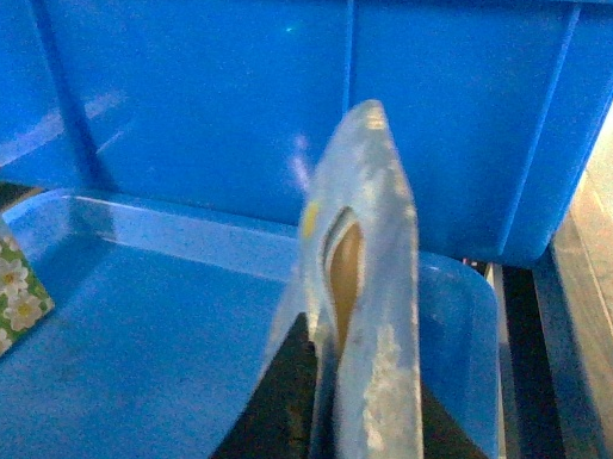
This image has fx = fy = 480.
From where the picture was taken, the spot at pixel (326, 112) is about 25.7 centimeters away.
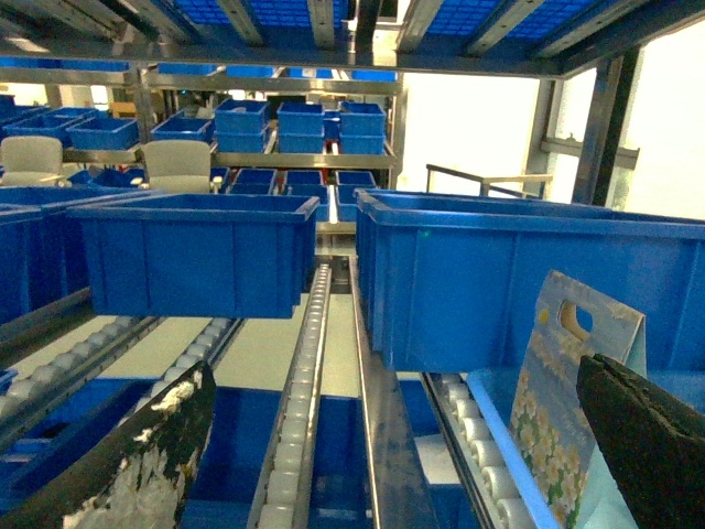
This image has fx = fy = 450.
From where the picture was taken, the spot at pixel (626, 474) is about 8.8 centimeters away.
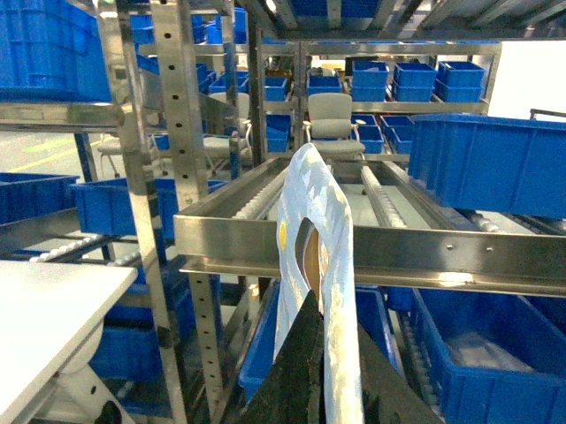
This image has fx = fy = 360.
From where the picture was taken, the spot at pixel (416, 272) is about 57.9 centimeters away.
